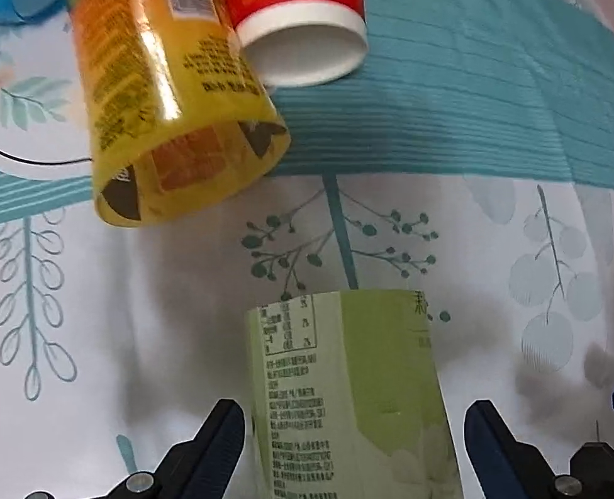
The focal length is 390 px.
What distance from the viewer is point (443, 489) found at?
82 mm

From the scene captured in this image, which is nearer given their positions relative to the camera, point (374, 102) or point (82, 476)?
point (82, 476)

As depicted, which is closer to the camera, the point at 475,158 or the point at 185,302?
the point at 185,302

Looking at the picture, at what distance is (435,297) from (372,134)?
78 millimetres

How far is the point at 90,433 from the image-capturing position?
0.114m

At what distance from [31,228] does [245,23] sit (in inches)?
4.35

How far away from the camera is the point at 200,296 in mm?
137

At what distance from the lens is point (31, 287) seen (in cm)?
12.1

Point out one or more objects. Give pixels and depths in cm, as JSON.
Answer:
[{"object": "orange cup", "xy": [163, 64], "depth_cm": 9.0}, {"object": "green cup", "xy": [352, 467], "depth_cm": 8.0}, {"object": "desk", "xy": [572, 272], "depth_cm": 18.7}]

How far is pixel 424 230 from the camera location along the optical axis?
166 mm

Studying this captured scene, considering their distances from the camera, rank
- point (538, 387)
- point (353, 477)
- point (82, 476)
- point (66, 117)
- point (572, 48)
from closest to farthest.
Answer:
point (353, 477)
point (82, 476)
point (66, 117)
point (538, 387)
point (572, 48)

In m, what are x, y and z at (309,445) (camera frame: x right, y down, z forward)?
(0.000, 0.046, 0.084)

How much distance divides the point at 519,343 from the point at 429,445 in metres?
0.110

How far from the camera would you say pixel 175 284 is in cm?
13.6

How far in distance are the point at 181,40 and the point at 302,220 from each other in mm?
84

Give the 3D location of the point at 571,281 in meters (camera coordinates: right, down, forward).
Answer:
(0.151, 0.014, 0.185)

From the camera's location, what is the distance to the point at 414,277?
159mm

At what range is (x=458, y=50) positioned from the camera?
203mm
